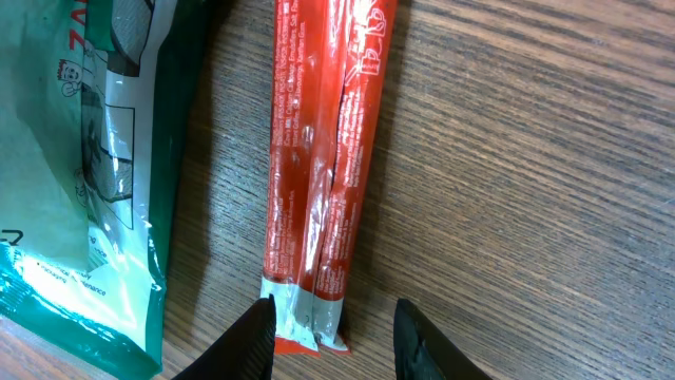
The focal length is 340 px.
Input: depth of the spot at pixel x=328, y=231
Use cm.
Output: 9.1 centimeters
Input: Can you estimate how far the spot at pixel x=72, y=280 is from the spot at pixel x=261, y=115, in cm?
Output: 10.1 centimeters
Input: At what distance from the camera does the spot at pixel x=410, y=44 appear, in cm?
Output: 8.3 centimeters
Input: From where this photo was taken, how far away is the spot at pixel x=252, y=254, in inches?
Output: 4.6 inches
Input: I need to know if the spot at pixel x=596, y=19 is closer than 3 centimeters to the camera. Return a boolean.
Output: false
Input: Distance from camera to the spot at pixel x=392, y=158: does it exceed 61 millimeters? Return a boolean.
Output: true
